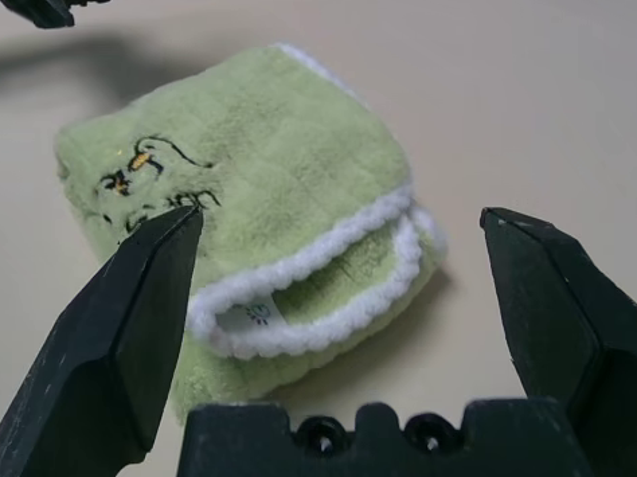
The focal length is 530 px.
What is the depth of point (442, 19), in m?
0.447
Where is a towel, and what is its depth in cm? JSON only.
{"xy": [320, 246], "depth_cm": 19.6}
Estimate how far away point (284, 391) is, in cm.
19.5
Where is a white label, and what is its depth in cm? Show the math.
Pixel: (260, 313)
Edges: (220, 326), (277, 310)
Apparent span = sqrt((277 - 220)**2 + (326 - 310)**2) = 59 px
True span ~ 2.1 cm
Distance from the camera = focal length * true span / apparent span = 530 * 2.1 / 59 = 18.9 cm
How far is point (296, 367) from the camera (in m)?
0.188
